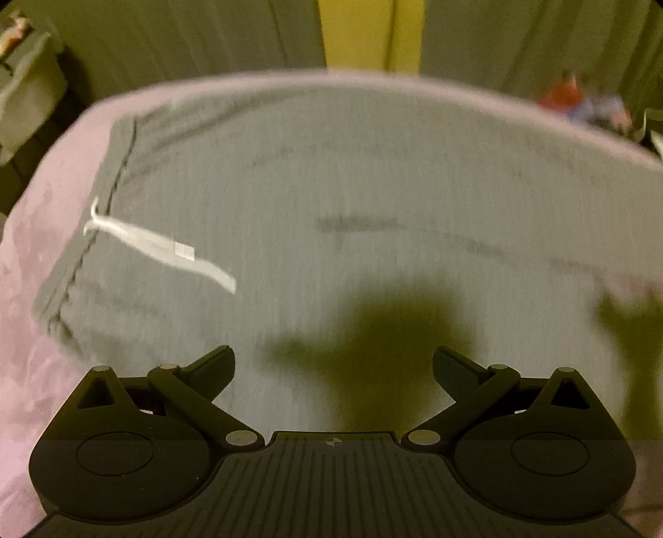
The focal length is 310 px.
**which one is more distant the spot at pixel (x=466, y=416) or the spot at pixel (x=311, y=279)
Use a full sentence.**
Ranking the spot at pixel (x=466, y=416) and the spot at pixel (x=311, y=279) by depth, the farther comes out as the spot at pixel (x=311, y=279).

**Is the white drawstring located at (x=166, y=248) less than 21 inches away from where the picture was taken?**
yes

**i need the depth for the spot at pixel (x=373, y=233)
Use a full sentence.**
The spot at pixel (x=373, y=233) lies at roughly 11.5 inches from the camera.

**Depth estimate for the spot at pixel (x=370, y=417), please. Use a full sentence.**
The z-distance from the camera to the spot at pixel (x=370, y=417) is 9.7 inches.

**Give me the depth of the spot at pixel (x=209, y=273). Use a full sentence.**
Seen from the camera, the spot at pixel (x=209, y=273) lies at a depth of 11.4 inches.

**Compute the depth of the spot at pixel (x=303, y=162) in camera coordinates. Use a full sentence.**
The spot at pixel (x=303, y=162) has a depth from the camera of 12.6 inches.

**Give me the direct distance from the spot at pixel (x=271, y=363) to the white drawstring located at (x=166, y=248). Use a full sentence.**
The 3D distance between the spot at pixel (x=271, y=363) and the white drawstring located at (x=166, y=248) comes to 6.6 inches.

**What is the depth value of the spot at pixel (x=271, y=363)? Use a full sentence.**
From the viewpoint of this photo, the spot at pixel (x=271, y=363) is 10.3 inches away.

